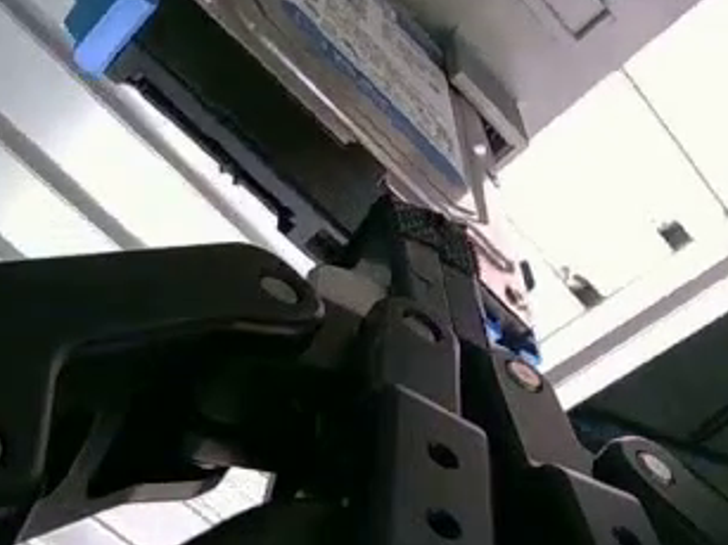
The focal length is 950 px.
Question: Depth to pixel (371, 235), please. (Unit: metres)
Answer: 0.158 m

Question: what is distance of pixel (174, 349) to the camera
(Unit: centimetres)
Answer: 9.9 cm

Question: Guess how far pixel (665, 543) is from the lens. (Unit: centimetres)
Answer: 10.5 cm

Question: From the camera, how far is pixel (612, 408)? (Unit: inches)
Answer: 54.8 in

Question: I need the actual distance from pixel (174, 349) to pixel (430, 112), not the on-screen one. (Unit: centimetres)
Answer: 14.8 cm

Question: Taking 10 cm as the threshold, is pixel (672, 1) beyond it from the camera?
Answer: yes

